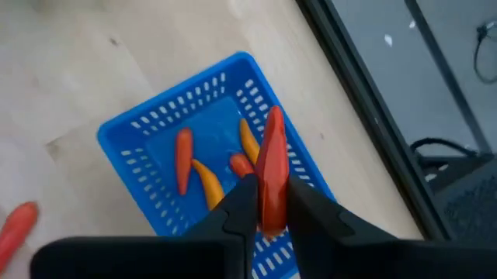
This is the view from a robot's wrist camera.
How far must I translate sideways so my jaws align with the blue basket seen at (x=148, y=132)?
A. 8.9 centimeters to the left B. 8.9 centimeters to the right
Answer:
A.
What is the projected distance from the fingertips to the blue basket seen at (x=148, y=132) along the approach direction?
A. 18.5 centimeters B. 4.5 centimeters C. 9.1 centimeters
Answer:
C.
